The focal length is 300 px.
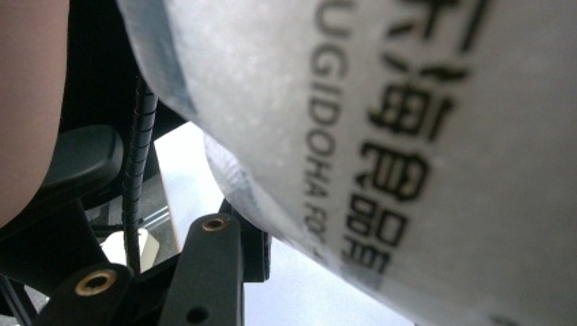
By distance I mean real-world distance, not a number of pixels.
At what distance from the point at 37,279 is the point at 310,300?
0.823 ft

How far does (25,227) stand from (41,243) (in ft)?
0.120

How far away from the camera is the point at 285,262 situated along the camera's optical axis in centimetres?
22.4

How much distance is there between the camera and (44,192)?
0.215m

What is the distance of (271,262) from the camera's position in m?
0.228

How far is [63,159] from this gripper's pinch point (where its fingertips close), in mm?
227

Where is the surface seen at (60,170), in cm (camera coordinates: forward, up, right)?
(22.6, -0.6, -17.5)

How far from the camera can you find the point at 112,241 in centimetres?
117.0

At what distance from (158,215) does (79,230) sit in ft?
3.566

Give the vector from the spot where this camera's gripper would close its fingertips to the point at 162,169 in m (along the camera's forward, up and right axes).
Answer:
(0.244, -0.001, -0.160)

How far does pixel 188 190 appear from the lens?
12.46 inches

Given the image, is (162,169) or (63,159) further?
(162,169)

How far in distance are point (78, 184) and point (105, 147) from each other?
0.037 m

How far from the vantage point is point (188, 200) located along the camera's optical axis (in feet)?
1.008

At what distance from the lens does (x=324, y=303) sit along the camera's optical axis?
7.71 inches

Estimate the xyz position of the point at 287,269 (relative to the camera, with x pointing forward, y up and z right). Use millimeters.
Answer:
(220, -80, 0)

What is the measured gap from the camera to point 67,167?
227 millimetres

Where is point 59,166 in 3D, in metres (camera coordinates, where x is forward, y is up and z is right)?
(0.231, -0.003, -0.180)

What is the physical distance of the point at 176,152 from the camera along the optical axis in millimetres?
369

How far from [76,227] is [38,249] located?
0.031 m

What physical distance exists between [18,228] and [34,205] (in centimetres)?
2.3
